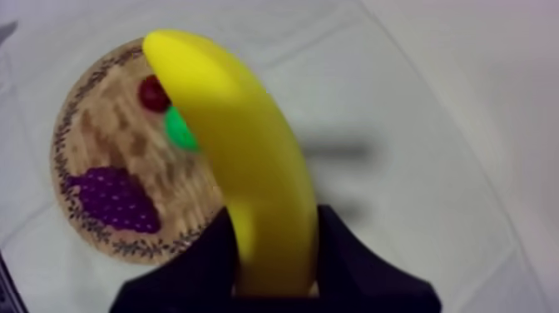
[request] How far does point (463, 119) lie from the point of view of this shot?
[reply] Approx. 16.3 inches
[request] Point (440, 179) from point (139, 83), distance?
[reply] Approx. 17.1 inches
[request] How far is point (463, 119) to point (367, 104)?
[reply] Approx. 5.8 inches
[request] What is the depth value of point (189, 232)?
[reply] Approx. 14.4 inches
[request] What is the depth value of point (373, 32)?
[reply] Approx. 17.5 inches
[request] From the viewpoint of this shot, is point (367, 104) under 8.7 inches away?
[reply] No
